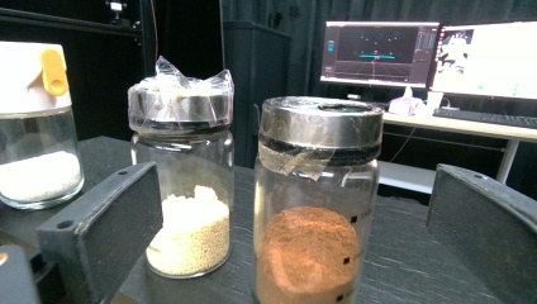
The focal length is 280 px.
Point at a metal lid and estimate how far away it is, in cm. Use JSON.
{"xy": [318, 123], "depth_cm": 10.2}
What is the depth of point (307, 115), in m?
0.103
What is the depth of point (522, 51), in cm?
126.2
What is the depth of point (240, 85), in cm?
154.2
